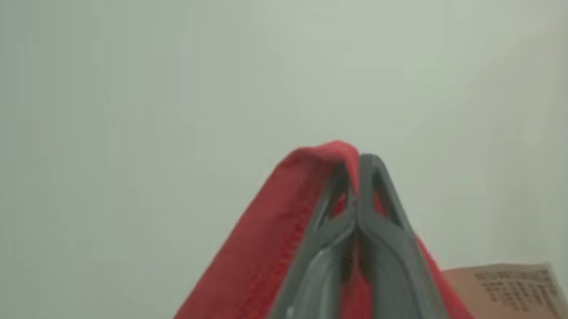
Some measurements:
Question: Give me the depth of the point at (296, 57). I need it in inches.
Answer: Roughly 21.3 inches from the viewpoint.

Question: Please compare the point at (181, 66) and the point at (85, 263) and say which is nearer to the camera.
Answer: The closer one is the point at (85, 263).

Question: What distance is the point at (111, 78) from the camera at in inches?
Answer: Approximately 16.6 inches.

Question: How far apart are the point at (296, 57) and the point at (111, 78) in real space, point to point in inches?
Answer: They're about 9.0 inches apart.

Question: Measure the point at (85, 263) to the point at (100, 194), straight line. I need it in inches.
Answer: Best guess: 2.5 inches.

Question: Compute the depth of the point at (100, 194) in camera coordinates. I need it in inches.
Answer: Roughly 16.1 inches.

